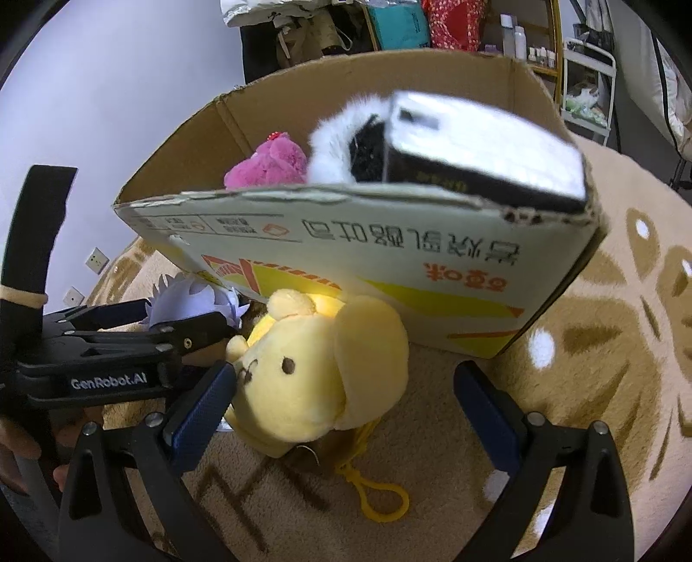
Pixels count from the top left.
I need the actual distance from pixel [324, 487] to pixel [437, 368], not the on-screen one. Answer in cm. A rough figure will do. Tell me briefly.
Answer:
Around 9 cm, point to point.
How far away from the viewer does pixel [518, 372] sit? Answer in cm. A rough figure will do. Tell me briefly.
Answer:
I'd say 12 cm.
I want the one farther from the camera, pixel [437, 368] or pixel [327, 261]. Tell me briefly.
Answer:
It's pixel [437, 368].
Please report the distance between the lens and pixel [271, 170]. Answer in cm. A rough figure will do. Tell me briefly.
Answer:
15 cm from the camera.
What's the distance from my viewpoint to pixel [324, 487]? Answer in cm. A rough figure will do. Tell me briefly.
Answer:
Close to 11 cm.
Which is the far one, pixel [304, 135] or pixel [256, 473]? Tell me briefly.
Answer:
The more distant is pixel [304, 135].
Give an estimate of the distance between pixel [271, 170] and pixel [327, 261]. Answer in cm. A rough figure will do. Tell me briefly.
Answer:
It's about 10 cm.
